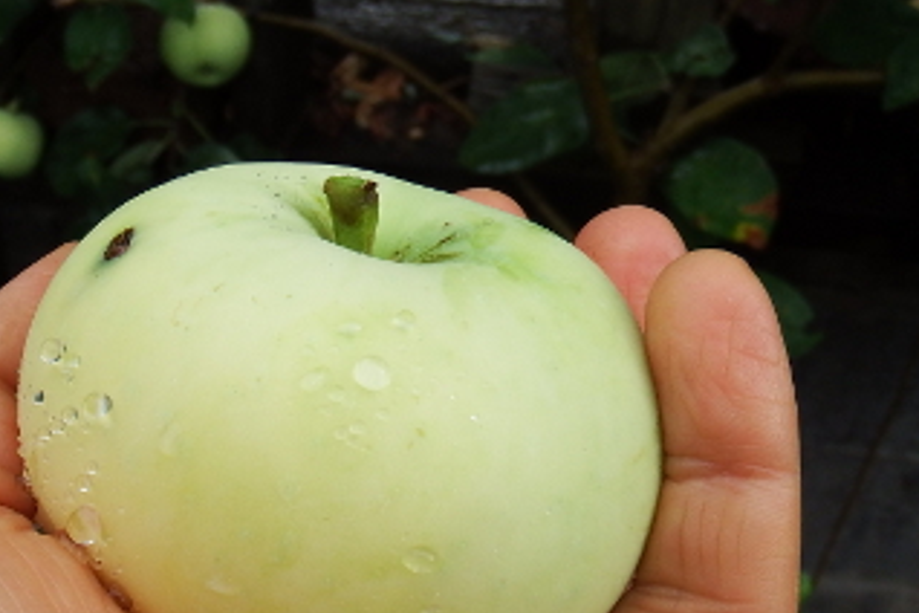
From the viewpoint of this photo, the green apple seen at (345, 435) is 189 mm away.
